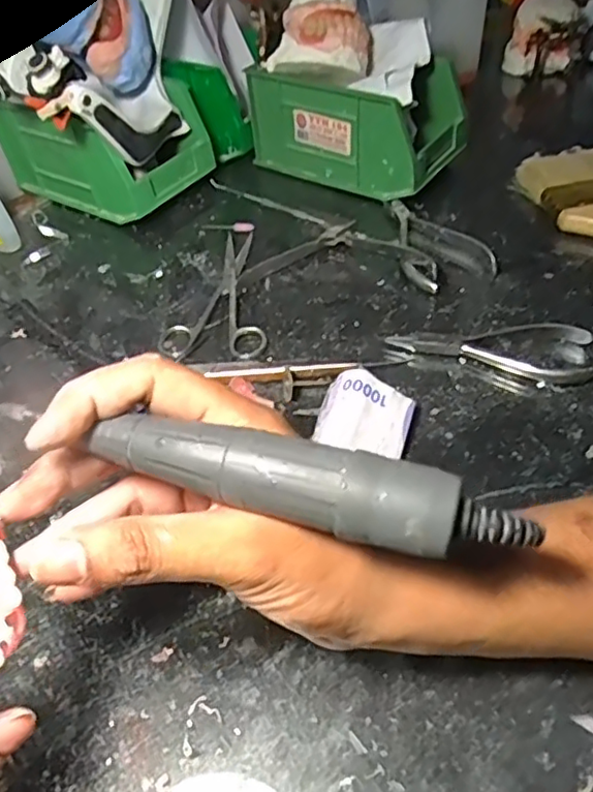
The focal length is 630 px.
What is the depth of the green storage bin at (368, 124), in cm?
55.7
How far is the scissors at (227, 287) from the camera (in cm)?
46.2
